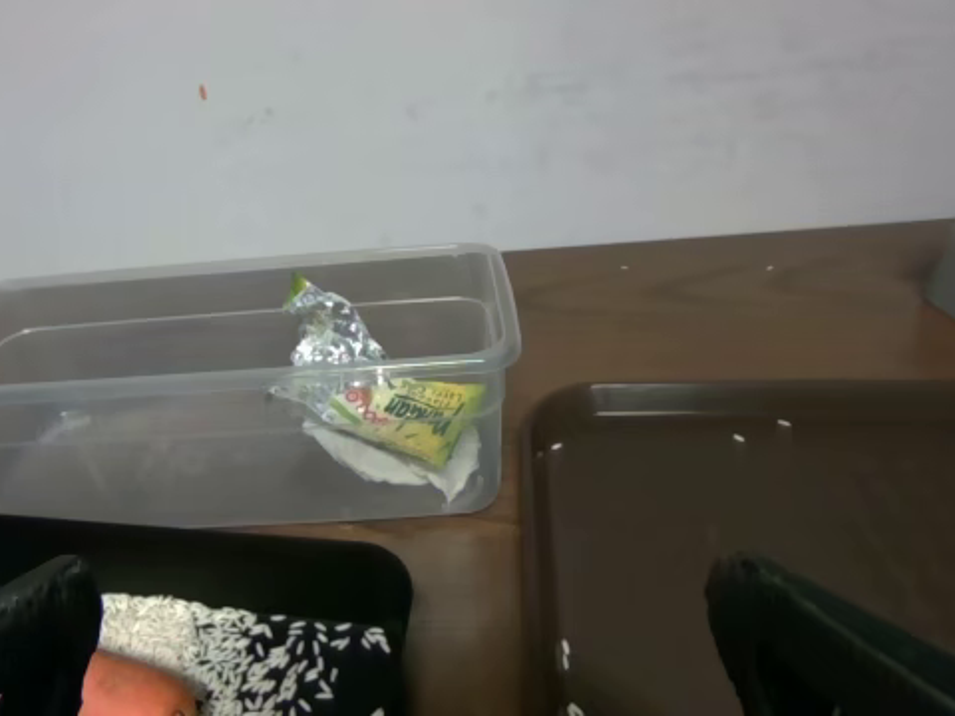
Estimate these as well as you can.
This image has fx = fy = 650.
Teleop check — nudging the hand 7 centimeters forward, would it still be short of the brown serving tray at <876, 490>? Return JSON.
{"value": true}

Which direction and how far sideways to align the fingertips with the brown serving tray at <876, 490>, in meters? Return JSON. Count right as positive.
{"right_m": 0.230}

